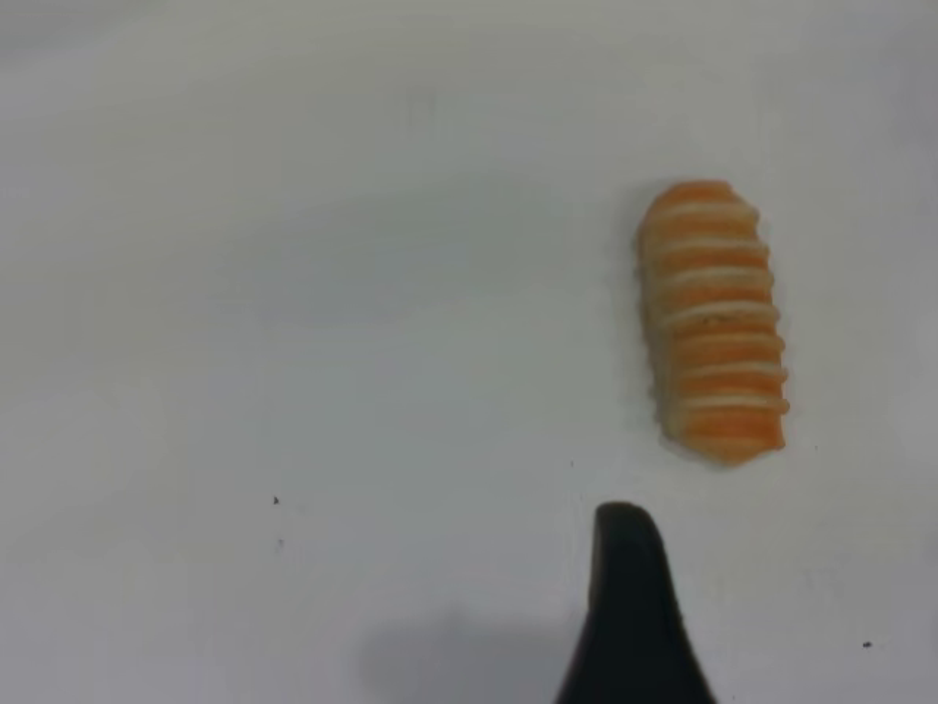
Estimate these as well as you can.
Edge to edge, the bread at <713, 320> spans seven centimetres.
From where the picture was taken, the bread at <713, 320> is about forty-four centimetres away.
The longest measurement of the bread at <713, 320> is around fifteen centimetres.
